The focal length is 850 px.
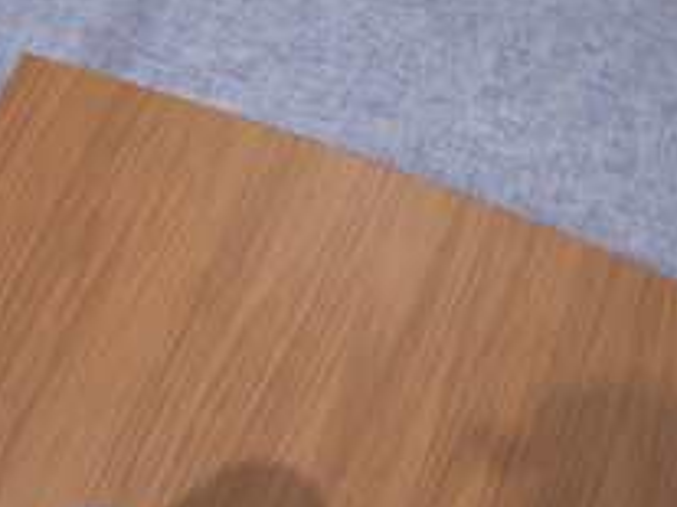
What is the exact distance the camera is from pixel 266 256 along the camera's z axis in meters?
0.448

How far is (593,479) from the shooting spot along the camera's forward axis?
0.405 metres

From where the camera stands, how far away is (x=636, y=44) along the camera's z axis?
57.58 inches

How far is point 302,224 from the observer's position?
456 millimetres

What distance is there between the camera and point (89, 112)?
484 mm

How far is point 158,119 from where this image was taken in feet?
1.581

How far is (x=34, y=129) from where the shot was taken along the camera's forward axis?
1.572 ft

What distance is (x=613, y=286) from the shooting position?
1.464 feet
